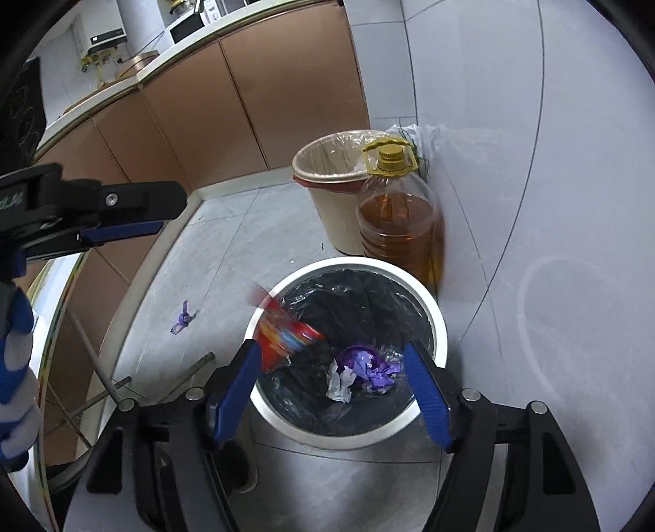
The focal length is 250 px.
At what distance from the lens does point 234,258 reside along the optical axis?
32.18 inches

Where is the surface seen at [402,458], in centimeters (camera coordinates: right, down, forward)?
(13.3, 34.0, 37.7)

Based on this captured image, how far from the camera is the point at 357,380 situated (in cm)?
41.7

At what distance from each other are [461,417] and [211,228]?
1.09 m

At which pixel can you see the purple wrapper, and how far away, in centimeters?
[368,366], 42.4 centimeters

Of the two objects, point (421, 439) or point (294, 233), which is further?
point (294, 233)

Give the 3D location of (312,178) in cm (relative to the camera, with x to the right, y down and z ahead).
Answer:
(-4.2, -20.9, 49.6)

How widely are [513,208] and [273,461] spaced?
57.1 cm

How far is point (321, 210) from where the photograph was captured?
0.60 metres

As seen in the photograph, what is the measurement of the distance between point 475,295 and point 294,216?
0.72 m

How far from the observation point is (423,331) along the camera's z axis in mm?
303

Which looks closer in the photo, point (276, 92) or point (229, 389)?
point (229, 389)

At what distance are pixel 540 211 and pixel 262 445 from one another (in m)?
0.59

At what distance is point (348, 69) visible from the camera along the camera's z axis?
616 millimetres

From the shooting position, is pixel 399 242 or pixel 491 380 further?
pixel 399 242

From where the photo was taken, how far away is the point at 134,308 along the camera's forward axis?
2.526 ft

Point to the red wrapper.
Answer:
[286, 338]

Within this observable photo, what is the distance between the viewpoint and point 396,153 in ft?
1.16

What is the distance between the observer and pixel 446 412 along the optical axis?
0.07 metres
